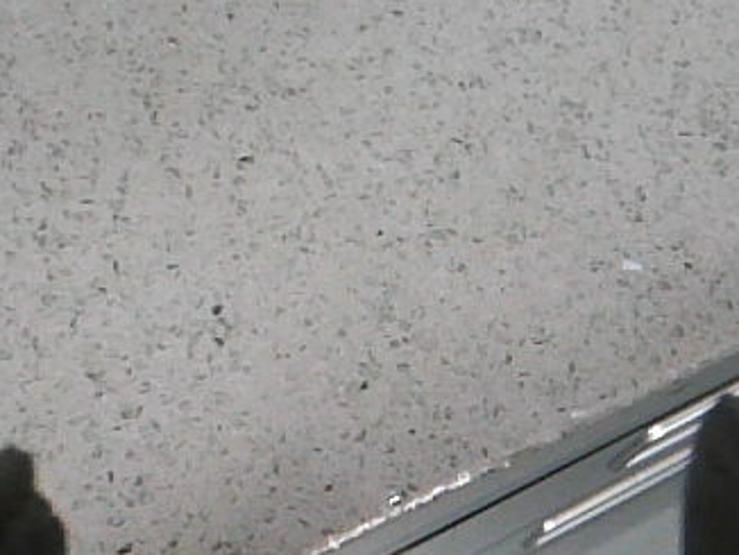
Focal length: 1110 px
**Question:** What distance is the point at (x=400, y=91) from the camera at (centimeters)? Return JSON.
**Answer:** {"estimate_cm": 30}

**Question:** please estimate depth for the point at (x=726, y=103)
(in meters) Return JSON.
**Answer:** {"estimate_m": 0.30}

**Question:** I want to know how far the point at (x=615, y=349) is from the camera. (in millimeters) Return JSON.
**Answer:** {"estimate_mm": 272}

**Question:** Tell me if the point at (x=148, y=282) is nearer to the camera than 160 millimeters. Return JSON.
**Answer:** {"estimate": false}

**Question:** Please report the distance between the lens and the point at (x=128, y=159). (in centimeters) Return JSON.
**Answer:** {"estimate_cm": 28}

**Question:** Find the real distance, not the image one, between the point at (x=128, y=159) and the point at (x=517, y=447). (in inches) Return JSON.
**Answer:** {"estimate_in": 5}

